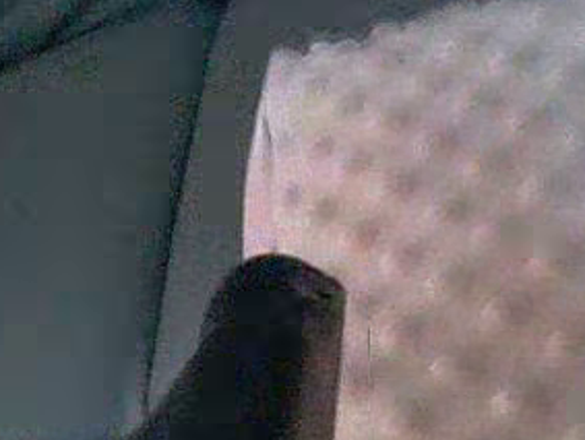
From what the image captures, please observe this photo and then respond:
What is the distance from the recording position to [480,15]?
0.25 m

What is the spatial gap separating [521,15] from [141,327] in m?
0.20

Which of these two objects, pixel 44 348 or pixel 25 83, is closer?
pixel 44 348

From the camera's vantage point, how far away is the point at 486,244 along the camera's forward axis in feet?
0.61

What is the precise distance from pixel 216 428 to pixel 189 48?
0.42 metres

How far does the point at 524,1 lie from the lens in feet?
0.80

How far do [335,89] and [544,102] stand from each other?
0.07 m

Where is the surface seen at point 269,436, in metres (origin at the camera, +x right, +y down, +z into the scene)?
(-0.002, 0.017, 0.067)

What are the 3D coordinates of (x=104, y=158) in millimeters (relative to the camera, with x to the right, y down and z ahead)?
(-89, -29, 432)

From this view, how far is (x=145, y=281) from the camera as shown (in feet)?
1.21

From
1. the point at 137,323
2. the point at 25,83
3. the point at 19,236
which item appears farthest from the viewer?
the point at 25,83

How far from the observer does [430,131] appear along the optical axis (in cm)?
22.7

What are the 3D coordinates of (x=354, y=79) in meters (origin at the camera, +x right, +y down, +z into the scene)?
(0.019, -0.042, 0.259)

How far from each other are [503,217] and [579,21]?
0.07 meters

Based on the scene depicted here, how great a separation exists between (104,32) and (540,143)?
1.170 feet

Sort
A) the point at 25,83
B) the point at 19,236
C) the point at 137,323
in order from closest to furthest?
the point at 137,323 → the point at 19,236 → the point at 25,83

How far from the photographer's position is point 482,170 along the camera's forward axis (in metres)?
0.21

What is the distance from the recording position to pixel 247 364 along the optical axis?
7.4cm

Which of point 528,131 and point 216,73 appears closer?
point 528,131

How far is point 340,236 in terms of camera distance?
0.697 ft

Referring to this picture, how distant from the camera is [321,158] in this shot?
242 mm

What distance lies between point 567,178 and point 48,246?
27.7 centimetres
